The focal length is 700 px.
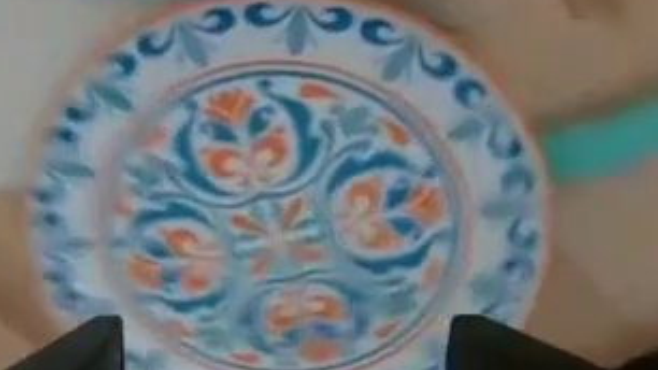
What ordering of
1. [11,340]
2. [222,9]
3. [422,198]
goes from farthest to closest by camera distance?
1. [11,340]
2. [422,198]
3. [222,9]

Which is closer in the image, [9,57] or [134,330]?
[9,57]

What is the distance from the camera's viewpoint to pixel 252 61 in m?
0.253

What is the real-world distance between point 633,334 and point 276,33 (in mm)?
207

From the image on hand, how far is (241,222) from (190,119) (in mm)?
49

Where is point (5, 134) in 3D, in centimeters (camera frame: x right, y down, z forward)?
(-13.0, -2.1, 26.5)

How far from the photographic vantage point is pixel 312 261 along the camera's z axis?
0.292 meters

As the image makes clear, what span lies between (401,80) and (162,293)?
13.6 centimetres

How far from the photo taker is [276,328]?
0.308 m

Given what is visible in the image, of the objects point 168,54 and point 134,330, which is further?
point 134,330

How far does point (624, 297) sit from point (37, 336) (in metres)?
0.266

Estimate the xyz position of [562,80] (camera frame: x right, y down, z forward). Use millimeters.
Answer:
(81, -37, 265)

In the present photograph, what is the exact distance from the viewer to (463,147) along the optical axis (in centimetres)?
26.5

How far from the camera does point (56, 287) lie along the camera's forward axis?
29.2 cm

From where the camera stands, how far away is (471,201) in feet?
0.904

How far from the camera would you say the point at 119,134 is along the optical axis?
0.265 m

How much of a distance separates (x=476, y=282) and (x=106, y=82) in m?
0.166

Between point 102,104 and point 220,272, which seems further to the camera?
point 220,272

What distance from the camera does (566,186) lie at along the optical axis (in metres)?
0.286

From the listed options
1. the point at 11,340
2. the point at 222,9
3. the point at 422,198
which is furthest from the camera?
the point at 11,340

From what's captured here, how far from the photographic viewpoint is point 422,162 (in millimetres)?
271

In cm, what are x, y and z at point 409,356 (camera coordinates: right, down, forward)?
(3.4, 7.6, 31.2)

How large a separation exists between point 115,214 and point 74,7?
0.279 ft
